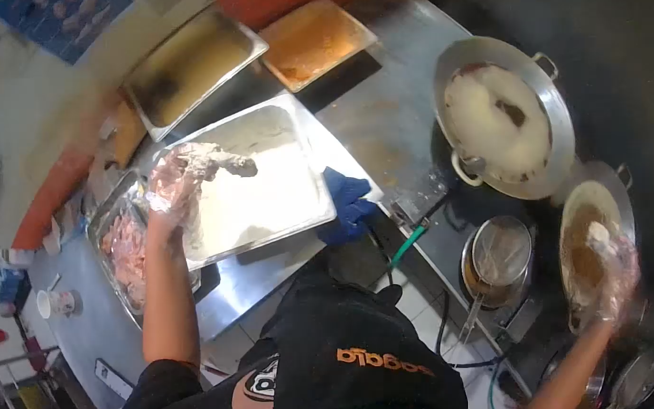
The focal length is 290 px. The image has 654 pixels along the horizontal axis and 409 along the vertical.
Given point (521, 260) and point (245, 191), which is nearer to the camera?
point (245, 191)

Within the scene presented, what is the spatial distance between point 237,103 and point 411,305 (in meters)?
1.252

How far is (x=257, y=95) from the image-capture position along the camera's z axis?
65.9cm

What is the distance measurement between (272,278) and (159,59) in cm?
66.2

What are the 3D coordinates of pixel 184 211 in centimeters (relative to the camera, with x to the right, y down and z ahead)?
(-17.5, 0.7, 32.9)

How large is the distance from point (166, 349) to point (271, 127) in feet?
1.589

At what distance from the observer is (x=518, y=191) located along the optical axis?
651 mm

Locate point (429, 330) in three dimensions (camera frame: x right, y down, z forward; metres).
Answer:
(0.552, 0.669, 1.382)

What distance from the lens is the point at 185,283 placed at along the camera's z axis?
381 mm

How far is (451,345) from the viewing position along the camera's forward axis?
1.342 metres

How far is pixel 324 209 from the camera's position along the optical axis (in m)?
0.520

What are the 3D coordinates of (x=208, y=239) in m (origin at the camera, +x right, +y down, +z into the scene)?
(-0.269, 0.080, 0.621)

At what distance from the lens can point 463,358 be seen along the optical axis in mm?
1270

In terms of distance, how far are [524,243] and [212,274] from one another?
0.892 meters

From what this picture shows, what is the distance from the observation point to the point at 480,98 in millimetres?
691

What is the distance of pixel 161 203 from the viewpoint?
0.311m

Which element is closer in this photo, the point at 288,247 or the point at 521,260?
the point at 288,247

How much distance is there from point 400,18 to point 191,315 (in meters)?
1.145

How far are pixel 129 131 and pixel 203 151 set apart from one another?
0.536m

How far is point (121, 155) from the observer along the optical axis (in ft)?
2.168
